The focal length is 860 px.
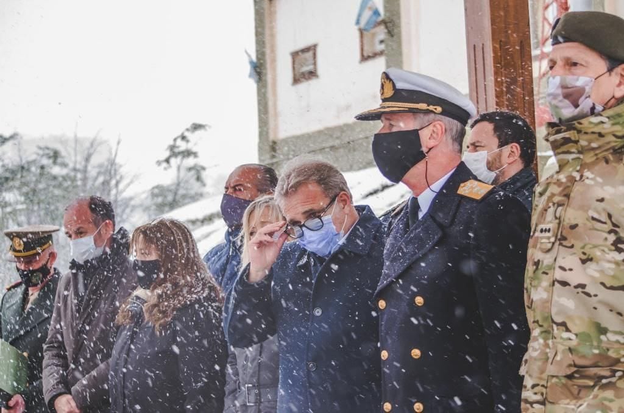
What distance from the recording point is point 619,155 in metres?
2.18

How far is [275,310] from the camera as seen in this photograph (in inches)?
140

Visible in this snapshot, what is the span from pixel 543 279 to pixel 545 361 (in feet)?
0.68

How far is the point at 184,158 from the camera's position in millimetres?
25641

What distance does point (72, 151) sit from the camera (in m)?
25.4

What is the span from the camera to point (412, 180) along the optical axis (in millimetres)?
2982

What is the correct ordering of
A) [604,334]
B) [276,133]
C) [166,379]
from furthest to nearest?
[276,133]
[166,379]
[604,334]

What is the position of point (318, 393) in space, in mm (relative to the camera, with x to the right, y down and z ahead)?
(24, 708, 3262)

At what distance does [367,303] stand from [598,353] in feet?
4.41

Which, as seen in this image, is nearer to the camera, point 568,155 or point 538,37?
point 568,155

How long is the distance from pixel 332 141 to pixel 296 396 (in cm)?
1122

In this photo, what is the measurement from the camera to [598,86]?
92.0 inches

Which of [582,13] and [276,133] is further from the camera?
[276,133]

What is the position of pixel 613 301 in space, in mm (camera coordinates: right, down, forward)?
(721, 228, 2061)

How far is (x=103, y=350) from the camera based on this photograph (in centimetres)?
505

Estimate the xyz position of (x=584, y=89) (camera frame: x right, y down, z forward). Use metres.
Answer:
(0.73, -0.32, 2.33)

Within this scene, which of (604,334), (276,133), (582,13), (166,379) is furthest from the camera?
(276,133)

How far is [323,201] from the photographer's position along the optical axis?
11.4 ft

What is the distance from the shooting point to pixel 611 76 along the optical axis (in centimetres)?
235

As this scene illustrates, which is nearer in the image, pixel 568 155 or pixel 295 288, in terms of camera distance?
pixel 568 155

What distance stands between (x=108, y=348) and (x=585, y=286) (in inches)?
140

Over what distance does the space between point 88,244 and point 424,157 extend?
3152mm

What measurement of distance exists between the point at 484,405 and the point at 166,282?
2.23 metres
